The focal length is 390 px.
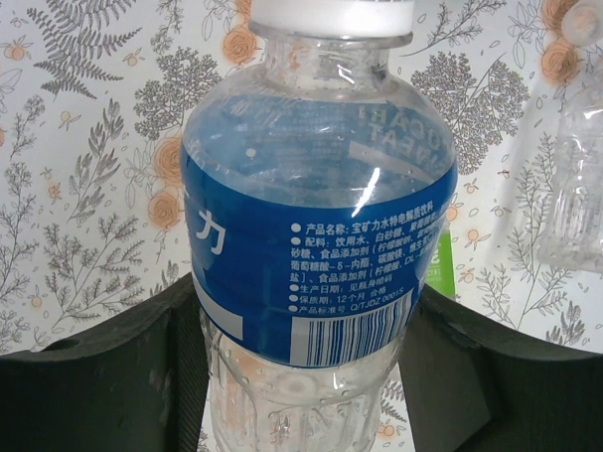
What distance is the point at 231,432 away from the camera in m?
0.127

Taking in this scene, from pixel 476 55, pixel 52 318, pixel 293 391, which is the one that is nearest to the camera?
pixel 293 391

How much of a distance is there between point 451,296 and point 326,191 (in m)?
0.223

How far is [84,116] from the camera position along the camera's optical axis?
1.058 ft

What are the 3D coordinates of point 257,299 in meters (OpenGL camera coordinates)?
(-0.009, -0.014, -0.076)

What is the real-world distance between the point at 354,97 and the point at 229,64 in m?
0.270

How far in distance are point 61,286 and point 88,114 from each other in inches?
5.83

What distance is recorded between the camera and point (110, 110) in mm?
321

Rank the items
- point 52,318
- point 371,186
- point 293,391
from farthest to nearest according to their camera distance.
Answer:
point 52,318 → point 293,391 → point 371,186

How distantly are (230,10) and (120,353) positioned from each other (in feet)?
1.018

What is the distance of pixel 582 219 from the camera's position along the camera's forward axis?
299 mm

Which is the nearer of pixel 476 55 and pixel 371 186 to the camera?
pixel 371 186

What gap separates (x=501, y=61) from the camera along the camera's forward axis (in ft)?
0.979

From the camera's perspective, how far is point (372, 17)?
0.205 ft

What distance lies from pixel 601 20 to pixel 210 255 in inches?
14.21

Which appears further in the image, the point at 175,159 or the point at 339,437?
the point at 175,159

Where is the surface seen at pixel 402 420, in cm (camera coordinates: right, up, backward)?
(8.2, -15.8, -31.5)

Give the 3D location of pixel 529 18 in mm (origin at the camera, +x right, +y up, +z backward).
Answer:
(176, 160, -295)

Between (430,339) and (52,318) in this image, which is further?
(52,318)

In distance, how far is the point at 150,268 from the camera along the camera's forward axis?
0.324 meters

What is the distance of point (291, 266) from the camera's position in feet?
0.228

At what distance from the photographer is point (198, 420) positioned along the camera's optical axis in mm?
122

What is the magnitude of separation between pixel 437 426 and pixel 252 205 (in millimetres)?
67
